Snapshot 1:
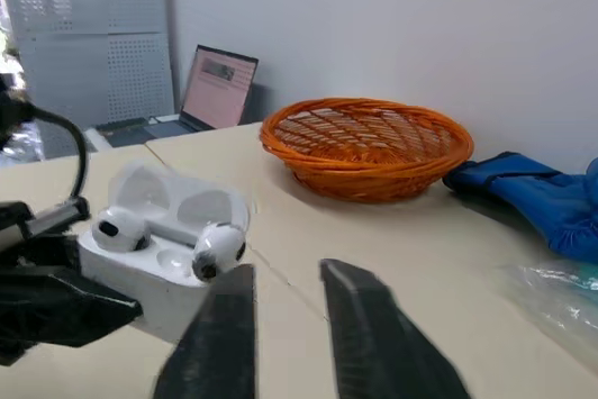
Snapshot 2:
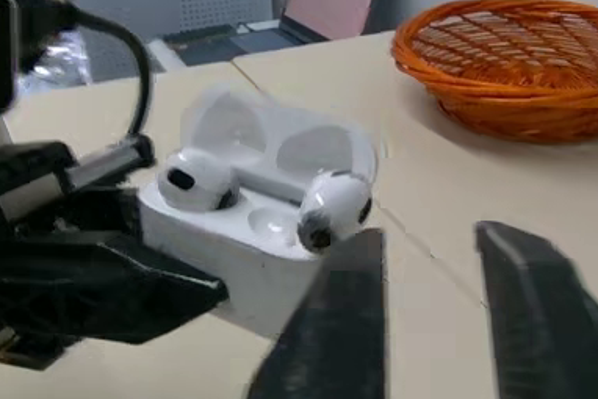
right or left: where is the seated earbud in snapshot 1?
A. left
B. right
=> A
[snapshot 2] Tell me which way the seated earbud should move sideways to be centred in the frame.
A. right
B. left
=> A
